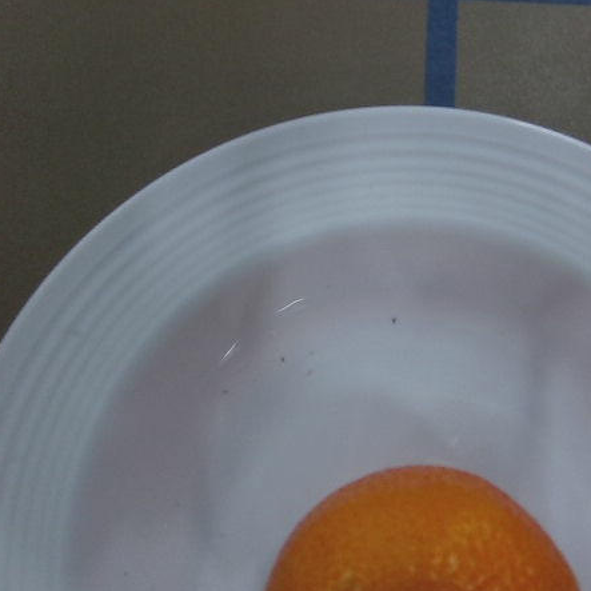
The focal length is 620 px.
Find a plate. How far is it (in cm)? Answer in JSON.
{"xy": [352, 292], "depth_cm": 16.4}
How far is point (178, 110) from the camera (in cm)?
19.9
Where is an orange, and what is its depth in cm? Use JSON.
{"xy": [418, 539], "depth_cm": 12.1}
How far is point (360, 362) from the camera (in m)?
0.17
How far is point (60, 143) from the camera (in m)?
0.20
